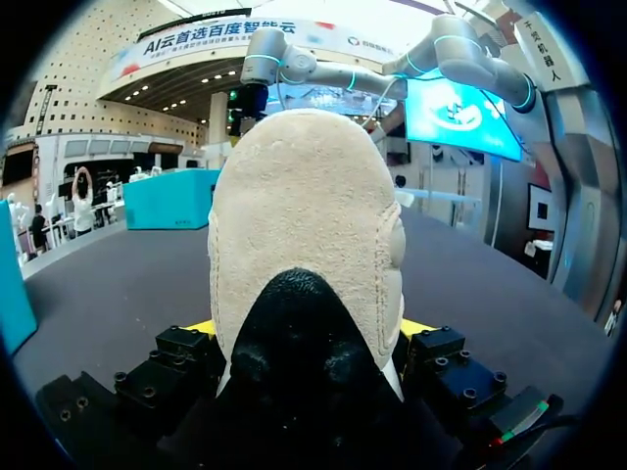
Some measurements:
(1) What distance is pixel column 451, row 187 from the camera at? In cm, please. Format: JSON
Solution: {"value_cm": 322.7}
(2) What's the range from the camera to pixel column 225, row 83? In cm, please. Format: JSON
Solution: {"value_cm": 513.7}
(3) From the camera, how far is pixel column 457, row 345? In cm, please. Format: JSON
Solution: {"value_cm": 5.9}
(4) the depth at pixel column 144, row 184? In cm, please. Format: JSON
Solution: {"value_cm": 40.0}
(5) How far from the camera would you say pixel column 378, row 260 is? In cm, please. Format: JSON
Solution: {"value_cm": 5.8}
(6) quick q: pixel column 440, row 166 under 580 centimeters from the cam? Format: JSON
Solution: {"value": true}
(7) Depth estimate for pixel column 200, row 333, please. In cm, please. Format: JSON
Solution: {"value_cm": 7.3}
